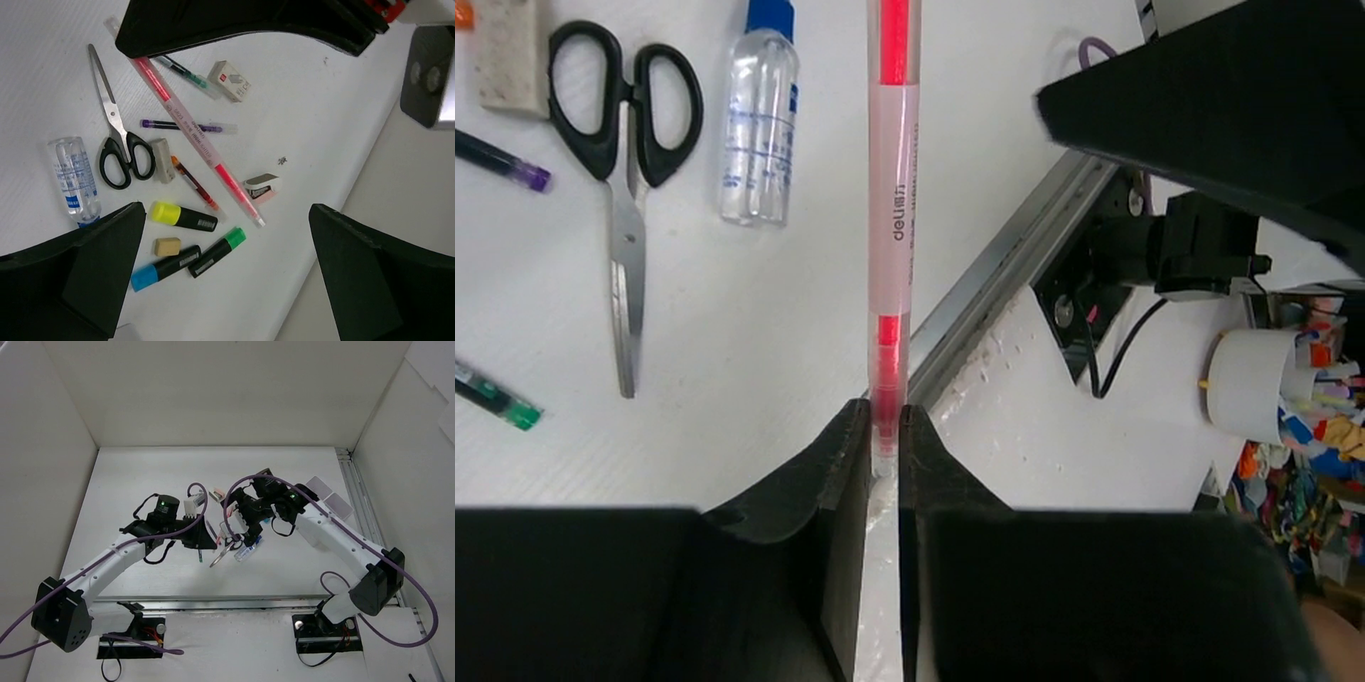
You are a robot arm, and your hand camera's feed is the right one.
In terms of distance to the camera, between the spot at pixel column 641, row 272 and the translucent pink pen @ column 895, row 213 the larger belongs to the spot at pixel column 641, row 272.
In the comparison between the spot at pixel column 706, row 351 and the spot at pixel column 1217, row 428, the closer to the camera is the spot at pixel column 706, row 351.
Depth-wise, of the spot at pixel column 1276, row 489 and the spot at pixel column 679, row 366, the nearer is the spot at pixel column 679, row 366.
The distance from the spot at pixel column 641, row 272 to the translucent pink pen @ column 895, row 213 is 17.2 centimetres.
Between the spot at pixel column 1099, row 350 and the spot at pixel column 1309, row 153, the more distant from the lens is the spot at pixel column 1099, row 350.
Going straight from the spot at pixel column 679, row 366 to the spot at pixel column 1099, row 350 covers 40.6 centimetres.
